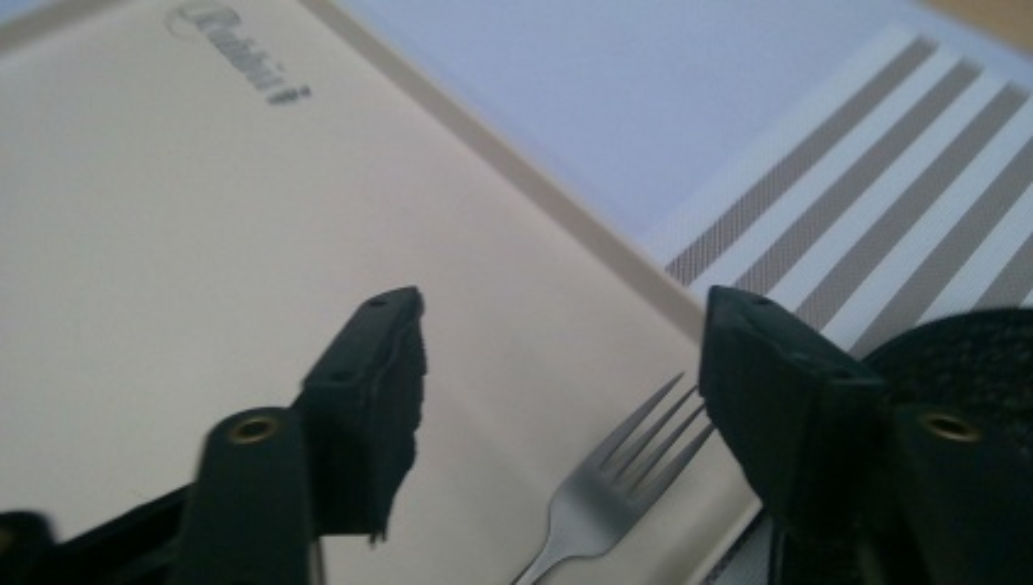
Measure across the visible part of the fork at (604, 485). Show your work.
True size ≈ 2.3 cm
Edge pixels: (582, 463), (637, 518)
Apparent size = √((637 - 582)² + (518 - 463)²) = 78 px
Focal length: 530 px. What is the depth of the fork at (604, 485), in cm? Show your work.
Distance = focal length · true size / apparent size = 530 · 2.3 / 78 = 15.6 cm
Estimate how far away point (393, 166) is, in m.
0.230
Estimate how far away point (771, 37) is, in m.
0.274
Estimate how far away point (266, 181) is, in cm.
22.7
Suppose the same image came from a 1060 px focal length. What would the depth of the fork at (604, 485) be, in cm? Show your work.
Distance = focal length · true size / apparent size = 1060 · 2.3 / 78 = 31.3 cm
